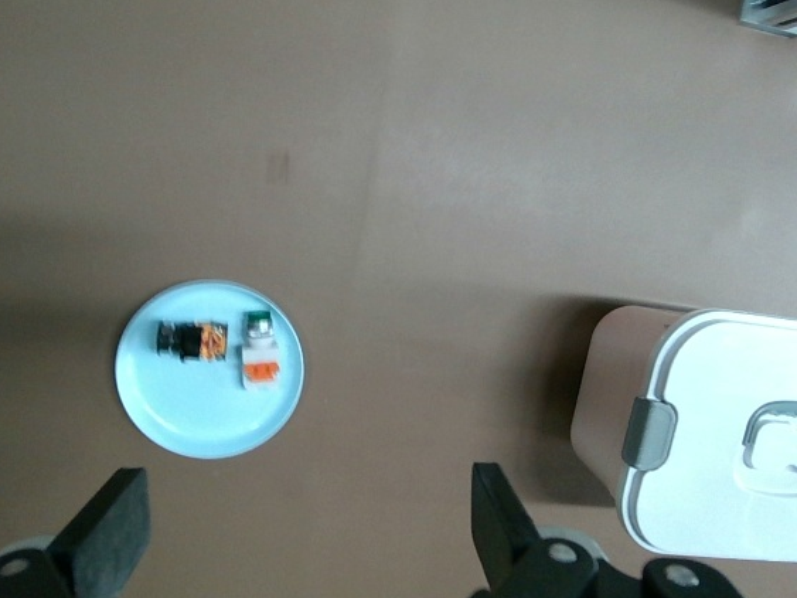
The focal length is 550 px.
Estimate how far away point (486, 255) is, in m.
0.595
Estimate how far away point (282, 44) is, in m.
0.528
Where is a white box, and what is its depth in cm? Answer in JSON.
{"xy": [685, 425], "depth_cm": 48.8}
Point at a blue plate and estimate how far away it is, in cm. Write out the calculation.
Location: (191, 405)
Edges: (115, 369), (303, 369)
Apparent size = 303 − 115 = 188 px
Real size ≈ 18.6 cm
Distance from the camera = focal length × real size ÷ apparent size = 550 × 18.6 ÷ 188 = 54.4 cm
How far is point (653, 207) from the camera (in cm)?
61.9
